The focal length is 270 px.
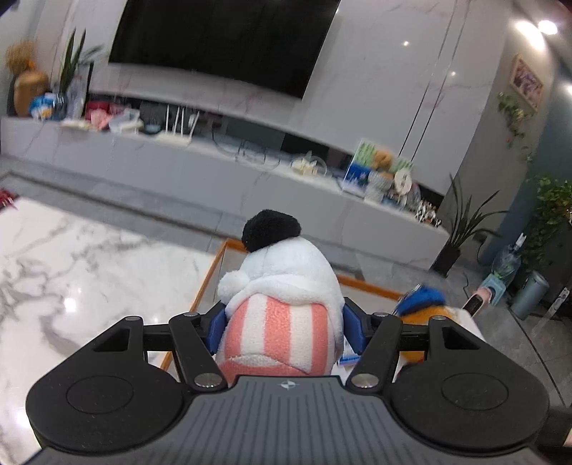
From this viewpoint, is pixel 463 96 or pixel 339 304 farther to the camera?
pixel 463 96

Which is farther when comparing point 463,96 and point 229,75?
point 463,96

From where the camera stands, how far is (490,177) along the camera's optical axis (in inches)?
61.77

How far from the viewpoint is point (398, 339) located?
3.16 inches

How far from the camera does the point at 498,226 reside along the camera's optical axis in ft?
5.912

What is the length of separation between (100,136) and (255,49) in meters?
0.960

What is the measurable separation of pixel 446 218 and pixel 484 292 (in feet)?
2.266

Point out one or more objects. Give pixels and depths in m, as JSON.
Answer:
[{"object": "marble table", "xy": [89, 279], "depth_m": 0.308}, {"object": "orange-rimmed box", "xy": [211, 275], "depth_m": 0.262}, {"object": "white plush", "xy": [282, 304], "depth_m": 0.111}]

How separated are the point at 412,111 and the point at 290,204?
37.70 inches

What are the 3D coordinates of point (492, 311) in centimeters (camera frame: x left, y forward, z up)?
(-158.4, 155.9, -55.6)

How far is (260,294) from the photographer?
0.114m

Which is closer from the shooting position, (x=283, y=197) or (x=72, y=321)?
(x=72, y=321)

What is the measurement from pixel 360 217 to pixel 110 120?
154.0cm

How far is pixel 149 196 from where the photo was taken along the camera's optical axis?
1.318 meters

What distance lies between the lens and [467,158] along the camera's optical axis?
4.951 ft

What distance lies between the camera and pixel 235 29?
1.038 metres

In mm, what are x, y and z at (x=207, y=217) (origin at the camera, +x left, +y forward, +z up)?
(415, 1337, 111)

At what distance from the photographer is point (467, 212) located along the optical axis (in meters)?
1.545
